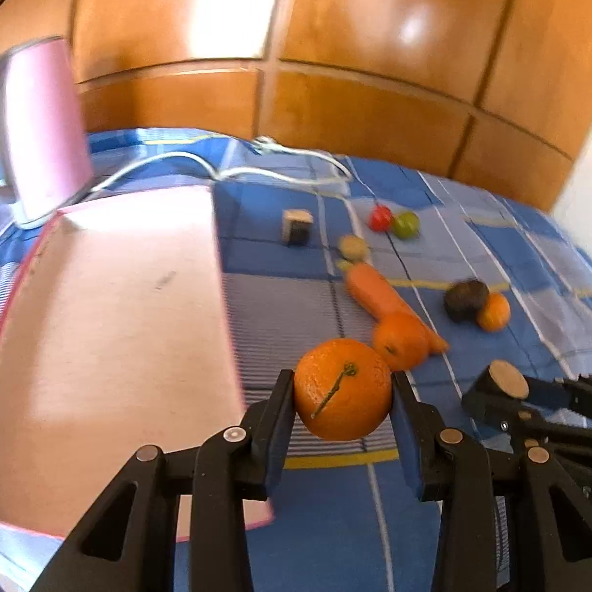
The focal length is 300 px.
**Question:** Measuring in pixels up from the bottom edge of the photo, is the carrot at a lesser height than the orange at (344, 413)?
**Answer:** no

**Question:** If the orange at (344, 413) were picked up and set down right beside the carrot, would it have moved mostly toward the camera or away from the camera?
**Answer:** away from the camera

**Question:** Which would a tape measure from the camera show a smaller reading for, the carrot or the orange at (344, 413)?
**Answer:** the orange

